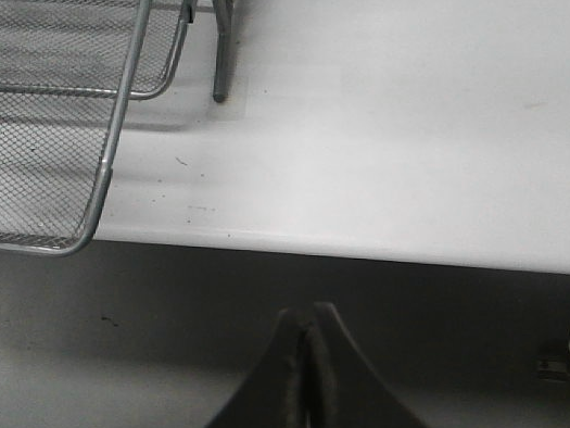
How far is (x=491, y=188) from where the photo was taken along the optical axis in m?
0.385

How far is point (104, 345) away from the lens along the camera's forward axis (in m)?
1.129

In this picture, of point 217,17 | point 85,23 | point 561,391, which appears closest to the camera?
point 217,17

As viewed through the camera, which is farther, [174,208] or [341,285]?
[341,285]

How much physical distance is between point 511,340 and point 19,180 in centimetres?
96.6

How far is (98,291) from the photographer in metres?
1.168

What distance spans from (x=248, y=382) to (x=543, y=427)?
1116 millimetres

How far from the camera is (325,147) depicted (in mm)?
408

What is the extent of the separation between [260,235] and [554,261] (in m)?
0.205

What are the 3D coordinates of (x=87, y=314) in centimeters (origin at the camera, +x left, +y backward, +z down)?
(41.7, -115.5, 21.2)

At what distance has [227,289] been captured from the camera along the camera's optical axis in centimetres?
114.3

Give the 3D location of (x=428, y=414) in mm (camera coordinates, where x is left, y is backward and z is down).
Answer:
(-277, -1038, 386)

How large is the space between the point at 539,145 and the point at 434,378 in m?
0.771

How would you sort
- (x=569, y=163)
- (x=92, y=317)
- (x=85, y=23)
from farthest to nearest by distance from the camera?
(x=92, y=317) → (x=85, y=23) → (x=569, y=163)

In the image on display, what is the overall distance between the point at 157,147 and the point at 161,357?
2.586 feet

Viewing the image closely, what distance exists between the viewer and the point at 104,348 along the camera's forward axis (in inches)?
44.39

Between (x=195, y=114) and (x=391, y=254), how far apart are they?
188 mm

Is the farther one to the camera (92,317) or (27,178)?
(92,317)

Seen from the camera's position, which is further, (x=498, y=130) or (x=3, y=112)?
(x=3, y=112)

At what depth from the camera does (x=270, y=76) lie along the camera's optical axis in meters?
0.432

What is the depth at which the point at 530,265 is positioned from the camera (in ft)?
1.206

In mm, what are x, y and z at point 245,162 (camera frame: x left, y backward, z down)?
(30, -409, -39)

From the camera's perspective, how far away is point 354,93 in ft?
1.381
